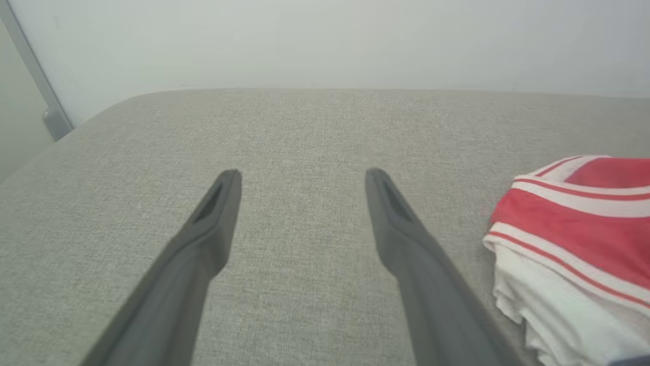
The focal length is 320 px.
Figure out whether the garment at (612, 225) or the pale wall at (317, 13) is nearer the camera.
The garment
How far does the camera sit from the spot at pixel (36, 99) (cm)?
65.0 cm
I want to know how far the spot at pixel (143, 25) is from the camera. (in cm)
56.0 cm
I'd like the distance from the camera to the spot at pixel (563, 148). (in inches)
11.1 in
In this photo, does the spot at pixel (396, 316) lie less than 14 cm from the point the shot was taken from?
No
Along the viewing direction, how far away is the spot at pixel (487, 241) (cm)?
19.1 cm
